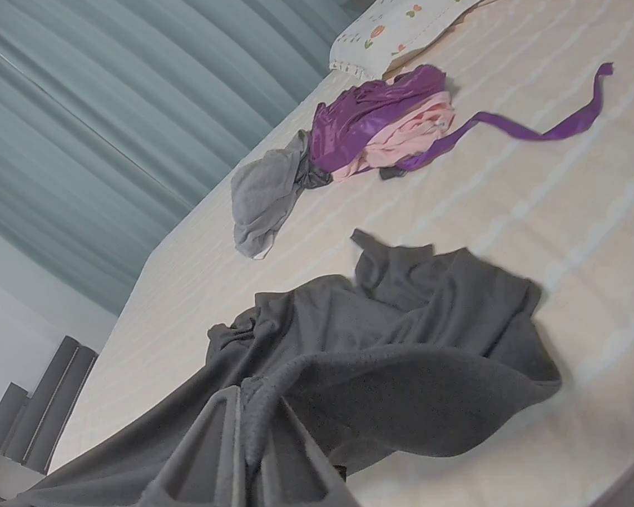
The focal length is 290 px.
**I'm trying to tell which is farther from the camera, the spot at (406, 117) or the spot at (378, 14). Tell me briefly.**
It's the spot at (378, 14).

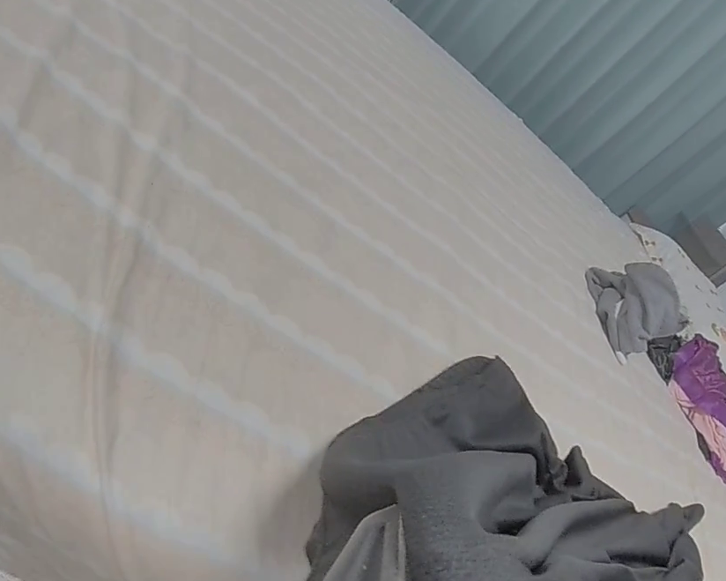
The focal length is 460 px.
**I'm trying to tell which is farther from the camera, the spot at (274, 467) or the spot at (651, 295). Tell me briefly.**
It's the spot at (651, 295).

